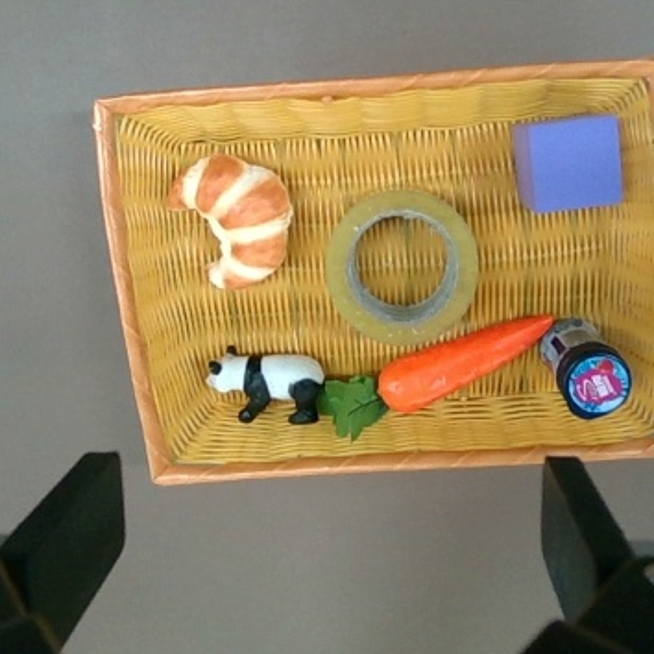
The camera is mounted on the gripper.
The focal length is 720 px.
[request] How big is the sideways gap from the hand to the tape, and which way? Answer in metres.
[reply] right: 0.020
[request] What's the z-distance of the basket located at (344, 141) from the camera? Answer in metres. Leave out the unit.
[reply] 0.549
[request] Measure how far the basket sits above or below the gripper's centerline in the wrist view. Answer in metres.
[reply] up: 0.094
